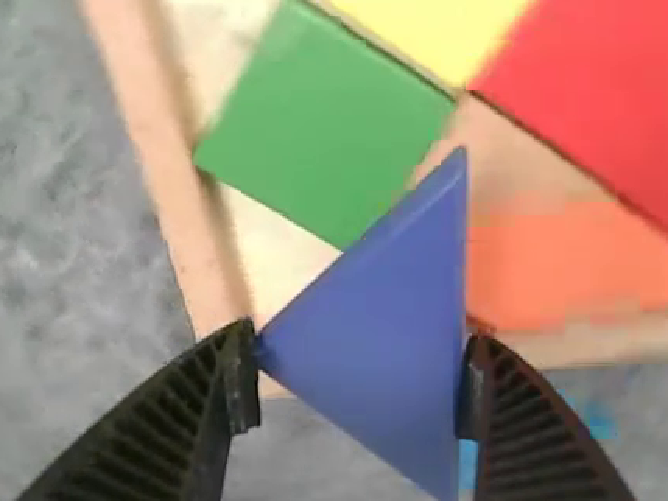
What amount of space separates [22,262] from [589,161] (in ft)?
0.403

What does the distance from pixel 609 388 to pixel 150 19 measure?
134 millimetres

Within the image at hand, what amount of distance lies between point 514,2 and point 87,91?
0.084 meters

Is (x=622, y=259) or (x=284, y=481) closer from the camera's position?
(x=622, y=259)

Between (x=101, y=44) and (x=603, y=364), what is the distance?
0.431 ft

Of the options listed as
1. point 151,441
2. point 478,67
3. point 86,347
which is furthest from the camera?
point 86,347

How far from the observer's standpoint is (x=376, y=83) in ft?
0.420

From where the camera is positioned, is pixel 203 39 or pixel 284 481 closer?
pixel 203 39

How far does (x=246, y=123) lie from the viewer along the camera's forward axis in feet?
0.434

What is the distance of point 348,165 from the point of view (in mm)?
136

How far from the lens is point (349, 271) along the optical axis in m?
0.118

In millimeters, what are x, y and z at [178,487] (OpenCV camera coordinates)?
(-20, 31, 91)

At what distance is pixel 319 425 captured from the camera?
0.179 meters

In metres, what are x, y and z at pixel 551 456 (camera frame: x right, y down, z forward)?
(0.029, 0.028, 0.095)

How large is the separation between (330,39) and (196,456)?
0.074 metres

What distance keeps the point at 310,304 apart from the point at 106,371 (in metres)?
0.074

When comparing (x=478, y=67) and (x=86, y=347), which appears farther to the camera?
(x=86, y=347)

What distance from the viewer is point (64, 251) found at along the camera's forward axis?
0.157 m

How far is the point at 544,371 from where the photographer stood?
0.170 meters

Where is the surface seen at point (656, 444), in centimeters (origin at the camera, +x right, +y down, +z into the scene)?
(8.2, 4.9, 18.0)

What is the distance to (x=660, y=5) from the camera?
12.1 centimetres

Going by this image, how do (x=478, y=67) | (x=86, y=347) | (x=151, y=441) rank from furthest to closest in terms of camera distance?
(x=86, y=347), (x=478, y=67), (x=151, y=441)

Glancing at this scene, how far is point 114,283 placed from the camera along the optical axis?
6.32 inches
